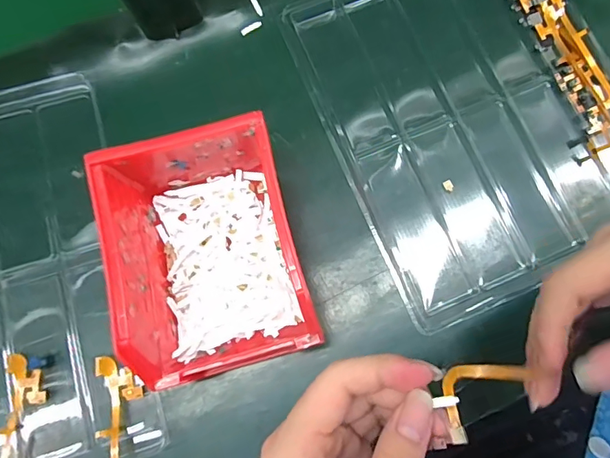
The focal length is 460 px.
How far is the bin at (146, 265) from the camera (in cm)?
28.7
